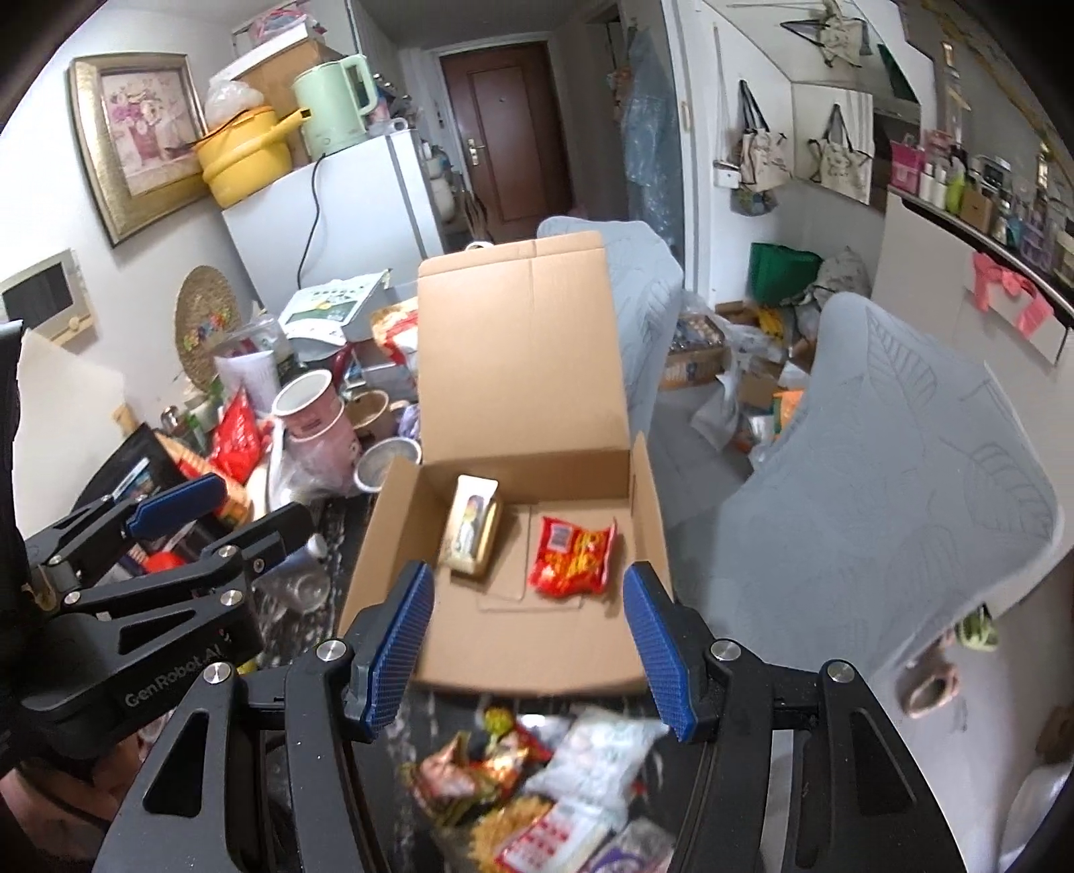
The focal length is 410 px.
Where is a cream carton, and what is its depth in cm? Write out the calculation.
Position in the image: (469, 527)
Opposite edges: (459, 574), (484, 477)
Size in pixels = sqrt((484 - 459)**2 + (574 - 477)**2) = 100 px
True size ~ 10.5 cm
Depth = focal length * true size / size in pixels = 410 * 10.5 / 100 = 43.0 cm
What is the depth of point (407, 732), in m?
0.330
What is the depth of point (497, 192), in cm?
313.3
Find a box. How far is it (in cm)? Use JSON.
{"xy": [509, 637], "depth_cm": 38.8}
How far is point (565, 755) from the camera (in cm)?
26.8
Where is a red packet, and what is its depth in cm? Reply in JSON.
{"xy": [571, 555], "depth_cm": 42.1}
